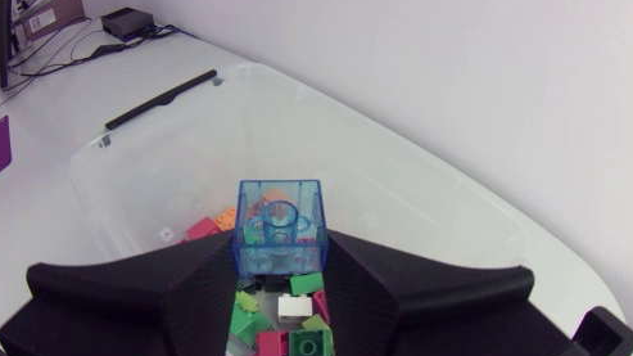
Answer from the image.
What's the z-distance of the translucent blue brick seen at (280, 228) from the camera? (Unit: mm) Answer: 103 millimeters
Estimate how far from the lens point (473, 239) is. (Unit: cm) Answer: 18.7 centimeters
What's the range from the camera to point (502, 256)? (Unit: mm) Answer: 164 millimeters
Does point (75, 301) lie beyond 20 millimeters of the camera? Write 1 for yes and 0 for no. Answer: 1
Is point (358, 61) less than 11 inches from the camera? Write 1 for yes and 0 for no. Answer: 0
